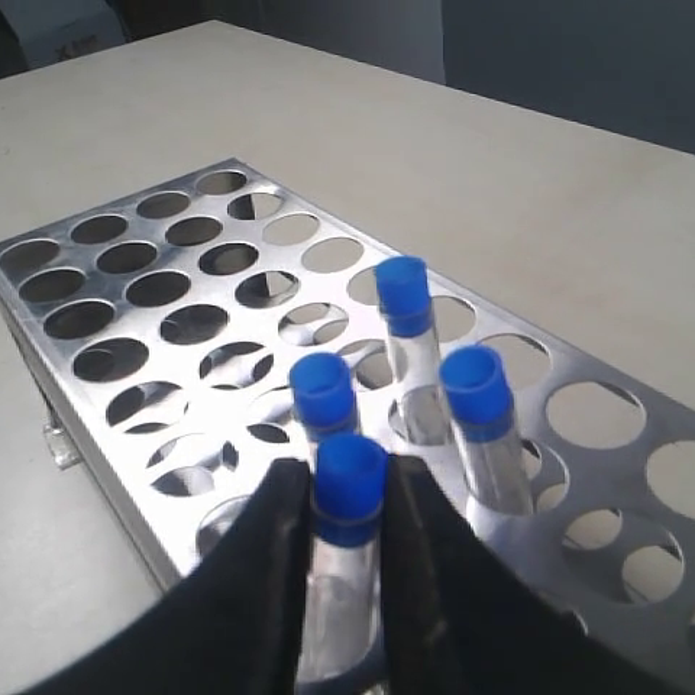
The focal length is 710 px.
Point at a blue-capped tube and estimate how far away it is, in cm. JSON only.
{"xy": [477, 390], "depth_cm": 12.2}
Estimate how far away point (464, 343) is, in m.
0.190
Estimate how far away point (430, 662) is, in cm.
7.1
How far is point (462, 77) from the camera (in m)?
1.048
